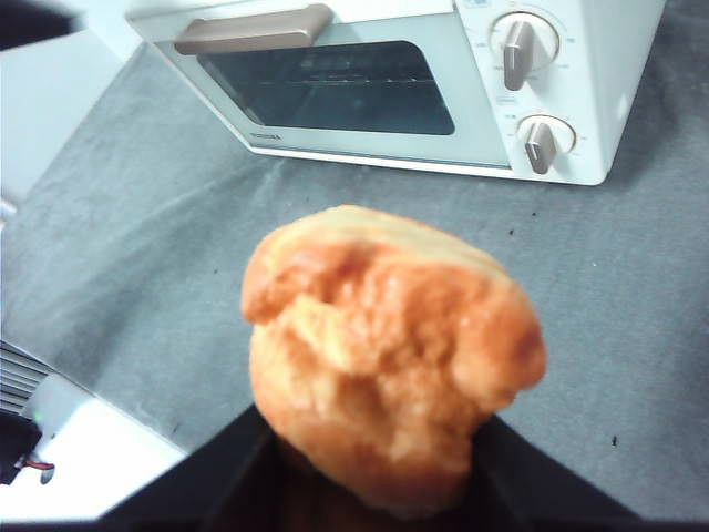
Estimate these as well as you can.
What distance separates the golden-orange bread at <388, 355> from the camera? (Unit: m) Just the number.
0.077
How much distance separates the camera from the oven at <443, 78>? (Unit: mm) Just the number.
321
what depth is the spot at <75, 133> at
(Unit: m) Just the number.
0.838
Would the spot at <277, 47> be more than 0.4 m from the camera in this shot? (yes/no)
no
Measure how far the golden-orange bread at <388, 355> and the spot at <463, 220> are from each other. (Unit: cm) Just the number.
35.3
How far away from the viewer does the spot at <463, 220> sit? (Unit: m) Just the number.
0.416
